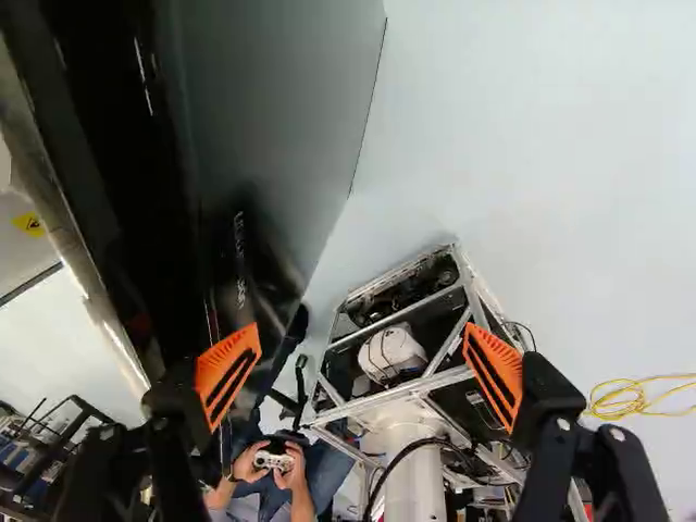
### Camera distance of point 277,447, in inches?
35.1 inches

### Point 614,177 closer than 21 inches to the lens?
nope

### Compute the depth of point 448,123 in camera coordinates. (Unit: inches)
29.0 inches

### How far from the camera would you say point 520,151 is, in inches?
29.7 inches

